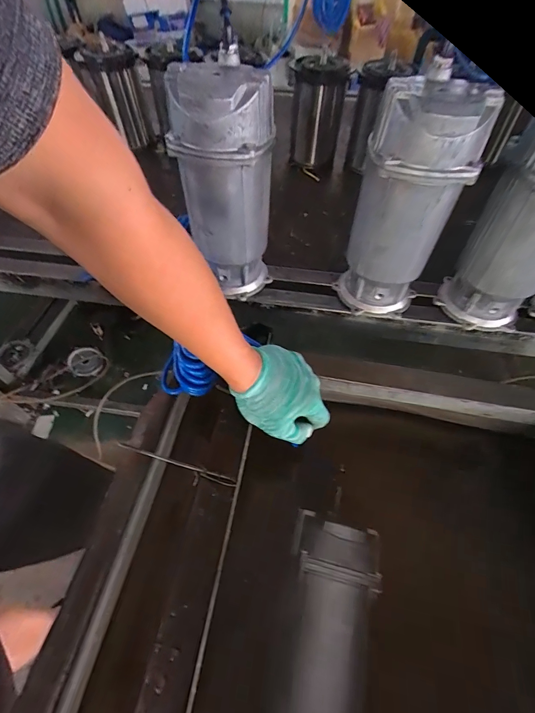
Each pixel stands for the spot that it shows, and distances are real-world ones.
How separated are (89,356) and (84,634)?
134.2 centimetres

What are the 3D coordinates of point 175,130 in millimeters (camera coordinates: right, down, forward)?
(-115, -283, 427)

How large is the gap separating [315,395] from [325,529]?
0.665 feet

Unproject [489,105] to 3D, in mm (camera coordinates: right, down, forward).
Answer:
(234, -265, 360)

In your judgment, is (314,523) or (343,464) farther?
(343,464)

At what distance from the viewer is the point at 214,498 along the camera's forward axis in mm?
396

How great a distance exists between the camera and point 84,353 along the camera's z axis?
58.66 inches

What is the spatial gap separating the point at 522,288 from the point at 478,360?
0.152 meters

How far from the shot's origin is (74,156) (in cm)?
19.4

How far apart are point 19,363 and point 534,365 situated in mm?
1518

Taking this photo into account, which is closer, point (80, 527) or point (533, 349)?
point (80, 527)

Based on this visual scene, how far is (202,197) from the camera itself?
456 mm

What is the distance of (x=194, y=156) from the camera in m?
0.418

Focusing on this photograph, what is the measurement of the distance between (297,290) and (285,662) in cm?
53.2

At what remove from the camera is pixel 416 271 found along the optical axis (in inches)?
19.89

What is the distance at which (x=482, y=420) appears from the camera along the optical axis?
0.520 meters

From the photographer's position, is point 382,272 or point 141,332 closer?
point 382,272

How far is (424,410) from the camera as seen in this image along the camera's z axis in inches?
20.84

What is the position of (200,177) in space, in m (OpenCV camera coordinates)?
(-0.084, -0.226, 0.430)

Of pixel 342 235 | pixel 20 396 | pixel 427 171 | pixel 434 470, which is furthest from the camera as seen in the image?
pixel 20 396

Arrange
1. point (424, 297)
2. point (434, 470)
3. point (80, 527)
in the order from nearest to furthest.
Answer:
point (80, 527)
point (434, 470)
point (424, 297)

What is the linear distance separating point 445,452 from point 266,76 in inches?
22.54

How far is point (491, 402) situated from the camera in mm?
493
